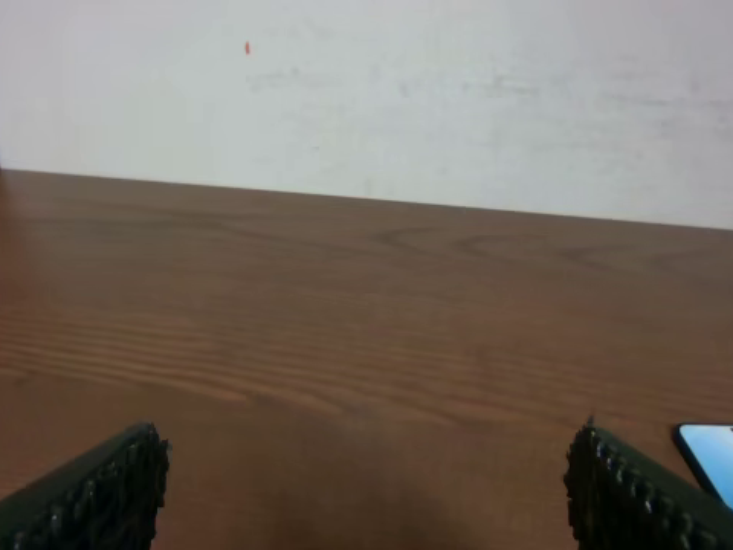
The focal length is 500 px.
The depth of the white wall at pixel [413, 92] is 546 mm.
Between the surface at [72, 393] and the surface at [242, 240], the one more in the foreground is the surface at [72, 393].
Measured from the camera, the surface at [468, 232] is 548 mm away.
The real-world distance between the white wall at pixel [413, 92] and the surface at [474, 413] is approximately 367 mm.
